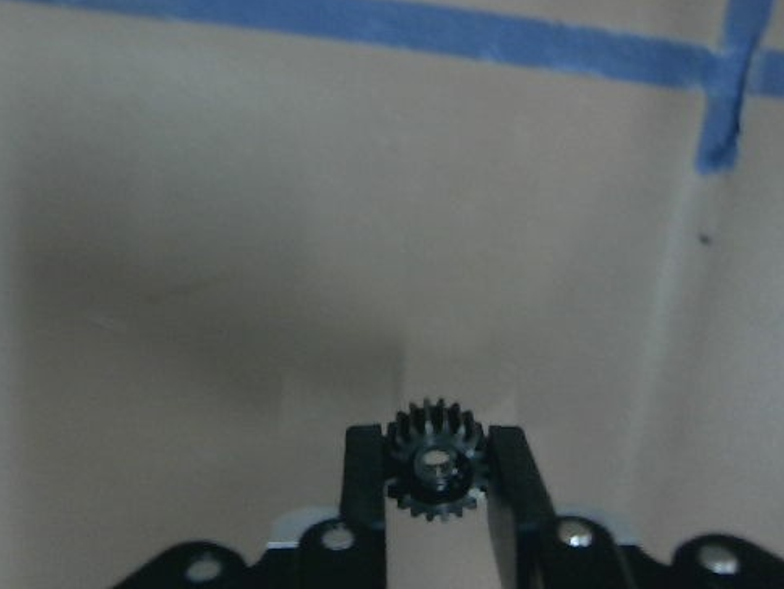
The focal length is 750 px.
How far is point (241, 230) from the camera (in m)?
0.17
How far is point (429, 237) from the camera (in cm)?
16.9
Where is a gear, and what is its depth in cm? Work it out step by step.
Position in the image: (434, 442)
Endpoints: (390, 459), (484, 459)
Size in the image = 484 - 390 = 94 px
Real size ≈ 1.8 cm
Depth = focal length × real size / size in the image = 750 × 1.8 / 94 = 14.4 cm
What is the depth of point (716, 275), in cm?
17.0
